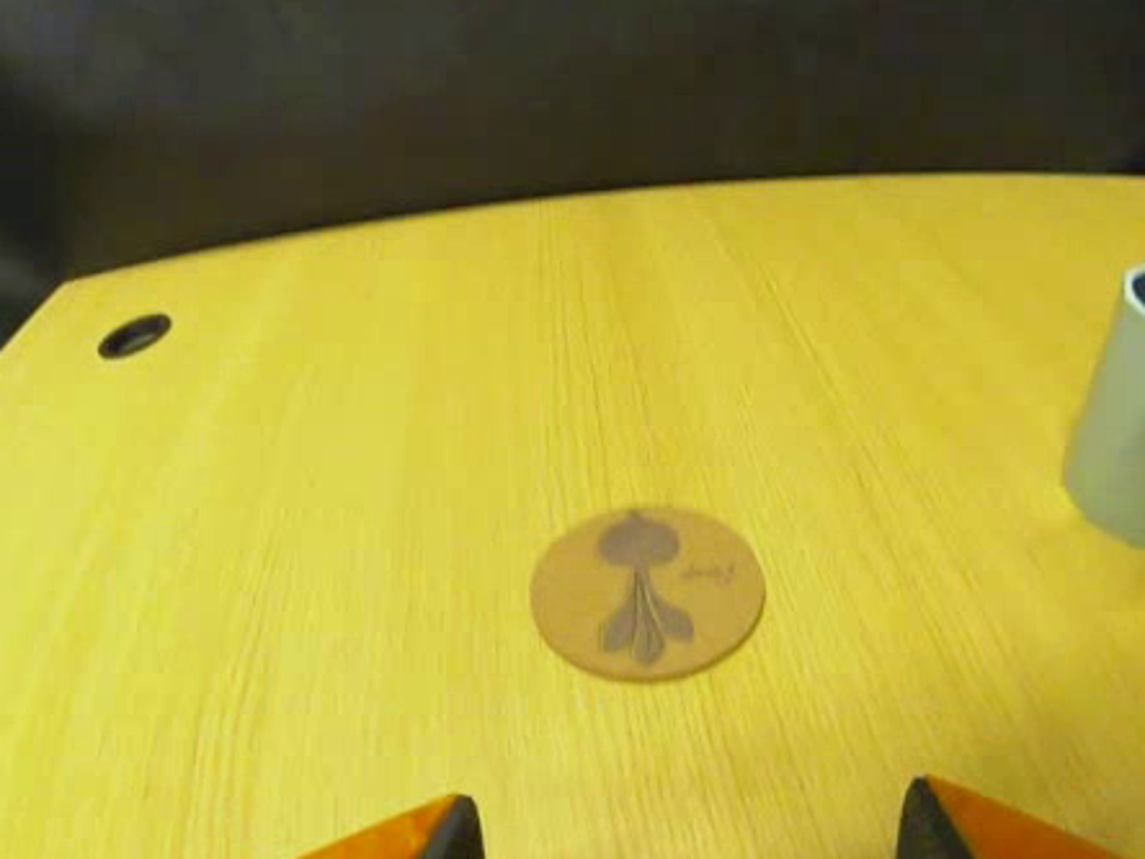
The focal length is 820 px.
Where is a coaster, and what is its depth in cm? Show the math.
Pixel: (653, 571)
Opposite edges: (532, 593), (764, 593)
Size in the image = 764 - 532 = 232 px
Physical size ≈ 8.0 cm
Distance from the camera = focal length × physical size / size in the image = 820 × 8.0 / 232 = 28.3 cm
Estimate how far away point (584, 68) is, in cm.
52.7
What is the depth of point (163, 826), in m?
0.198
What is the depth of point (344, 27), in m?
0.452
